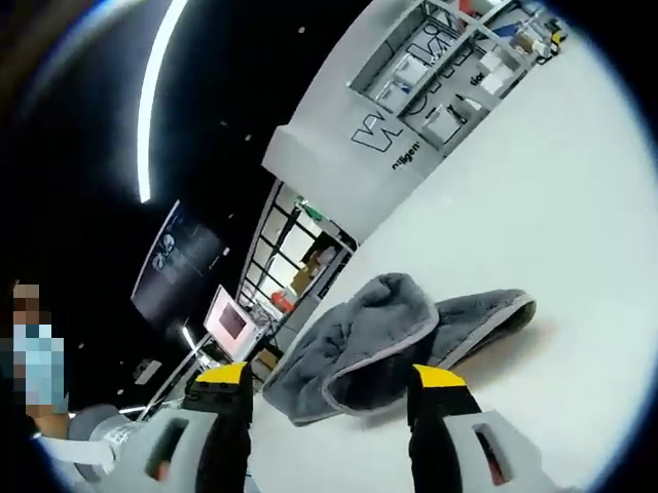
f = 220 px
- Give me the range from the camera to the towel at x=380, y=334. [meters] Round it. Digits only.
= 0.22
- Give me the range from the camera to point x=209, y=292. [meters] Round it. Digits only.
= 0.82
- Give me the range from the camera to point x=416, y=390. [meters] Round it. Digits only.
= 0.08
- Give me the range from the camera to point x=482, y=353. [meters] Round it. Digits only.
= 0.12
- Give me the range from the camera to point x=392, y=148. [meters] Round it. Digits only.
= 2.50
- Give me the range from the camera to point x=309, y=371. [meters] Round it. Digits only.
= 0.30
